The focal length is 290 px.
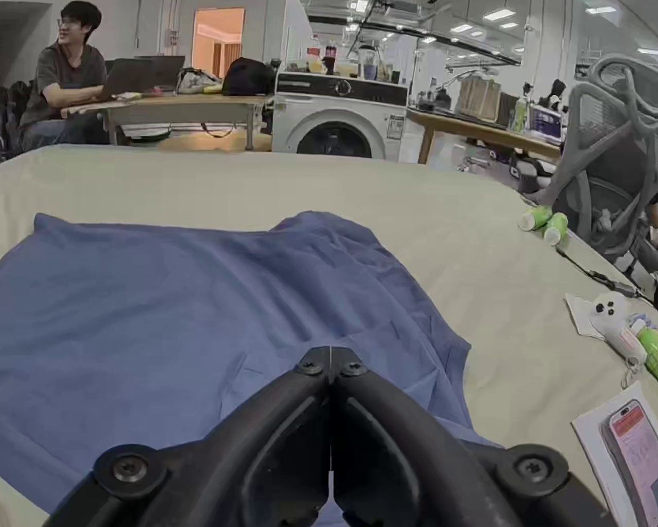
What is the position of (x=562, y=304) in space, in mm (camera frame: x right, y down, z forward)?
(357, 77, 353)

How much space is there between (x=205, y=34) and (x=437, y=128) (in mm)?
6291

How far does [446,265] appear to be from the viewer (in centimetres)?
42.0

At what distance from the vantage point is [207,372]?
0.237 metres

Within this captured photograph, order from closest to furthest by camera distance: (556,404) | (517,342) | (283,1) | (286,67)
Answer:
(556,404), (517,342), (286,67), (283,1)

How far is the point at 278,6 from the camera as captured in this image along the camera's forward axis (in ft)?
13.646

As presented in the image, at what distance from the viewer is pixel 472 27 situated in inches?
212.17

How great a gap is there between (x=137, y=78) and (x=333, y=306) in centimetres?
140.8

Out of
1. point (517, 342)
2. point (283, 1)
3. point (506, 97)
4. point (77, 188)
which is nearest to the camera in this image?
point (517, 342)

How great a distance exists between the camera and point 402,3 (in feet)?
17.831

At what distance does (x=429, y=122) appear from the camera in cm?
112.5

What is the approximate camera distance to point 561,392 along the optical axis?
0.760 ft

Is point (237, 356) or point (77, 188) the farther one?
point (77, 188)

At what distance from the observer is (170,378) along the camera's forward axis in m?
0.224

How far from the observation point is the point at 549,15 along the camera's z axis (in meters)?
3.187

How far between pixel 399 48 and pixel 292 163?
7.743m

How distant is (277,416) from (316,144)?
1.298 m

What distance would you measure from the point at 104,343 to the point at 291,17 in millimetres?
6978

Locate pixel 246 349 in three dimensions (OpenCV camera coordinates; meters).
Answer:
(-0.078, 0.084, 0.266)

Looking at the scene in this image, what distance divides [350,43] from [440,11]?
2835 mm

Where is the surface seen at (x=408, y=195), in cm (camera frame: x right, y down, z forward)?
(19.1, -15.9, 66.3)

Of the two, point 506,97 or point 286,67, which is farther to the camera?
point 506,97

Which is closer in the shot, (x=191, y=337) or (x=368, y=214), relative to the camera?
(x=191, y=337)
